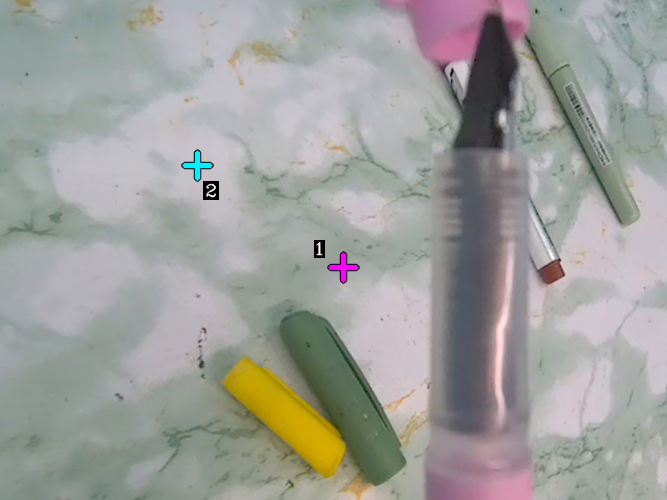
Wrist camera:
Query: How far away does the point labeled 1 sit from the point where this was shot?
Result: 24.2 centimeters
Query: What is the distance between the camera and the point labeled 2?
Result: 23.5 centimeters
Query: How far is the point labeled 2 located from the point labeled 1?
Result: 5.7 centimeters
